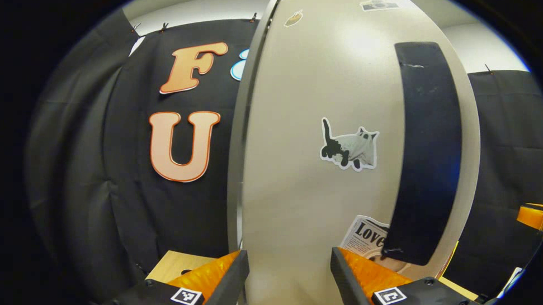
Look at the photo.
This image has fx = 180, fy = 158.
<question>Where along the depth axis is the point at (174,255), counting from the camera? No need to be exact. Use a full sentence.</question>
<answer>Relative to the camera, the point at (174,255) sits at a depth of 0.59 metres.</answer>
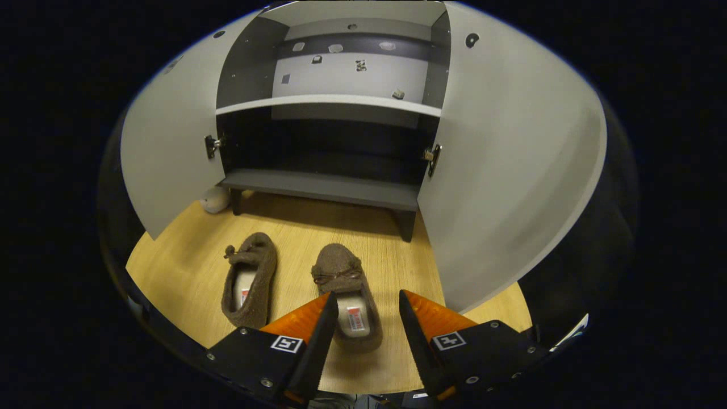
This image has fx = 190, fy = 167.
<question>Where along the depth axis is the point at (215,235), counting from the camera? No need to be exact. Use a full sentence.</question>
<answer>Relative to the camera, the point at (215,235) sits at a depth of 0.36 metres.</answer>
